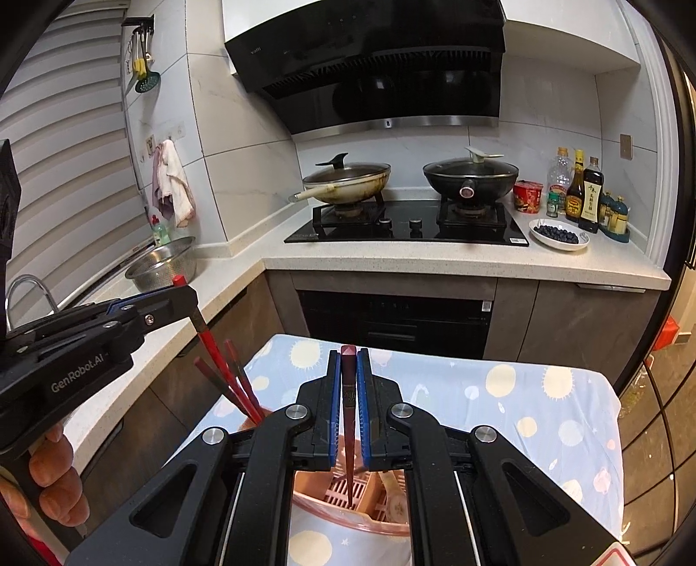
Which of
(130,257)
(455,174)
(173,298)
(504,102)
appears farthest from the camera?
(130,257)

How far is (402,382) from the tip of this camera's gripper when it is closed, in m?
0.31

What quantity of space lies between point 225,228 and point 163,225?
328 mm

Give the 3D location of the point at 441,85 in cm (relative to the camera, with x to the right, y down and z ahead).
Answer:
(32.5, -73.1, 70.3)

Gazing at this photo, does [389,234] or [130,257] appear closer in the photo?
[389,234]

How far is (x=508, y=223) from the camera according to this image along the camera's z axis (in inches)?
28.97

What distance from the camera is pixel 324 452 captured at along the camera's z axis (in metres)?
0.07

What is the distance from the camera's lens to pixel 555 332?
1.997 feet

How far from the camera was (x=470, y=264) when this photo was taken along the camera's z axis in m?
0.60

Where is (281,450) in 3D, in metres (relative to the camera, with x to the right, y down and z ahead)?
(-0.018, 0.042, 0.062)

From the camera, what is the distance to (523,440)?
276 millimetres

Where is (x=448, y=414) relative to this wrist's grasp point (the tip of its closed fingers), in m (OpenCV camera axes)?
(0.143, 0.141, 0.217)

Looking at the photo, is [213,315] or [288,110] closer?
[213,315]

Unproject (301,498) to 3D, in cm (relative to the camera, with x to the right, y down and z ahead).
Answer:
(-3.9, 16.5, 16.8)

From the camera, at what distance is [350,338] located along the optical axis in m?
0.89

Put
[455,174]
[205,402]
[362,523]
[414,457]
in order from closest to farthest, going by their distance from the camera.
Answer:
[414,457] < [362,523] < [205,402] < [455,174]

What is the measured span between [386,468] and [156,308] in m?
0.12

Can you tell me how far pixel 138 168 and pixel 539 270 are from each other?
57.12 inches

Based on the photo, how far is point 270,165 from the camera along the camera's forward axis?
0.99 metres

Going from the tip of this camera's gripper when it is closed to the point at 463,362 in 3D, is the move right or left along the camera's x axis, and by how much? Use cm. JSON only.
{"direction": "right", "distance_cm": 17.9}

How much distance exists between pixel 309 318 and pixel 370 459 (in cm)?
85.3

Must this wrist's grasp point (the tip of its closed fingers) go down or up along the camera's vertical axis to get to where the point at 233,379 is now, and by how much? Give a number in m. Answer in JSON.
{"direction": "down", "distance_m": 0.037}

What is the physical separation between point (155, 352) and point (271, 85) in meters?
0.94

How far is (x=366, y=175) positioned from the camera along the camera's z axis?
2.652 ft

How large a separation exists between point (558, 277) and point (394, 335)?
1.687ft

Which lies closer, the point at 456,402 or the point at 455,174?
the point at 456,402

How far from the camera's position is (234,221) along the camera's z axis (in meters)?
0.85
